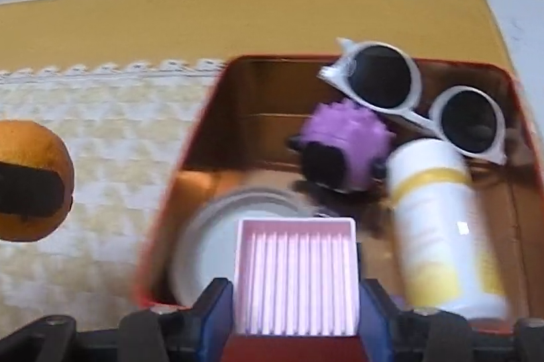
Input: A tight bounding box around the purple spiky toy must grow to also include the round white lid. Which side edge has to be pushed outward, the left or right one?
1) right
2) left
Output: 2
Input: If air were blown at the red tin box at pixel 175,179 from the outside inward toward the photo's middle, which way would the red tin box at pixel 175,179 be pushed, right or left?
1) left
2) right
Output: 2
Input: Suppose the picture is mirrored left-to-right. Is the round white lid then to the right or left of the purple spiky toy?
1) right
2) left
Output: 1
